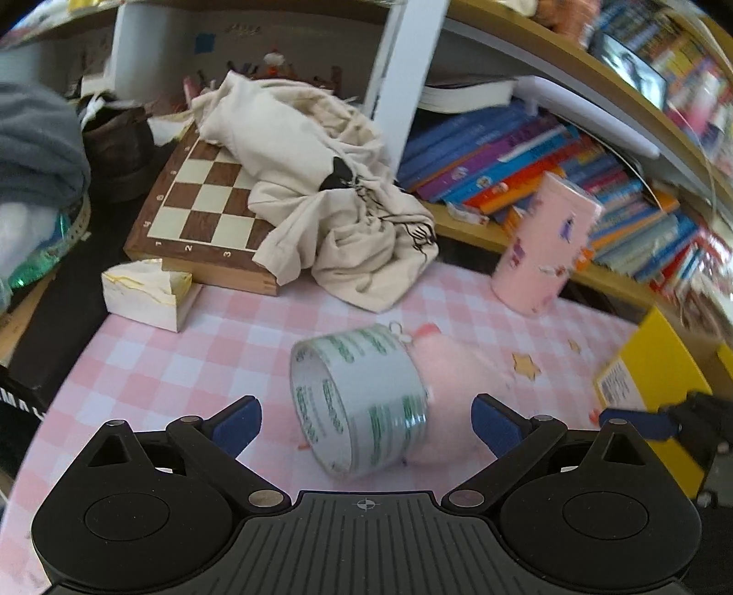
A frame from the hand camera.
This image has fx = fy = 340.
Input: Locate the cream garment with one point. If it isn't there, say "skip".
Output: <334, 201>
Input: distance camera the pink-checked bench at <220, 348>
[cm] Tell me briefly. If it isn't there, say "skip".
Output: I'd estimate 25 cm.
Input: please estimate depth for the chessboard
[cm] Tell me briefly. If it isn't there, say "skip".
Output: Roughly 27 cm from the viewpoint.
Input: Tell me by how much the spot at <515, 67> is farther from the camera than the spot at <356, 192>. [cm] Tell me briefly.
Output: I'd say 14 cm.
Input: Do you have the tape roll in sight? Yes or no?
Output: yes
